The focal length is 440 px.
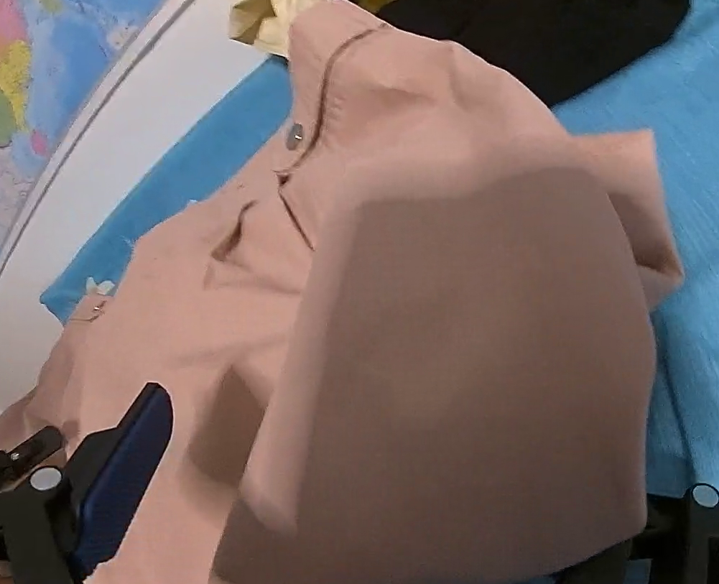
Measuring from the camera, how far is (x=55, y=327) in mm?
702

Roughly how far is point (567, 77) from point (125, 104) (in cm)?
42.1

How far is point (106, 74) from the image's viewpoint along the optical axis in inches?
14.22

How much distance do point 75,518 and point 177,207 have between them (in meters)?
0.466

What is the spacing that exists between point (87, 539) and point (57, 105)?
0.493 m

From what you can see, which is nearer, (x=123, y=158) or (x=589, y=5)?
(x=589, y=5)

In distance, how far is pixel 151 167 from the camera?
463mm

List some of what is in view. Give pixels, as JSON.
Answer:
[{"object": "pink garment", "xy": [383, 276]}]

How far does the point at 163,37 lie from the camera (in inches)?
13.43

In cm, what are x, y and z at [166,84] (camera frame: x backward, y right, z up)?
(-38.3, -19.1, 21.1)

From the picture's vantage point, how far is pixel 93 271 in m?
0.573

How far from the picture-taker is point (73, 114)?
1.281 feet

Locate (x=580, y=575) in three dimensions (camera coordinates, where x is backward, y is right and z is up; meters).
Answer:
(-0.057, 0.039, -0.048)

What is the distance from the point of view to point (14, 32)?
0.294m

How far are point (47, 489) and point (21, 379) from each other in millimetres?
1151

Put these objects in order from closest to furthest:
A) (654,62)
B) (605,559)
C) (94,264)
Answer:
(605,559) → (654,62) → (94,264)

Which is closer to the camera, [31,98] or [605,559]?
[605,559]

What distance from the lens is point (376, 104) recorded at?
17.7 cm
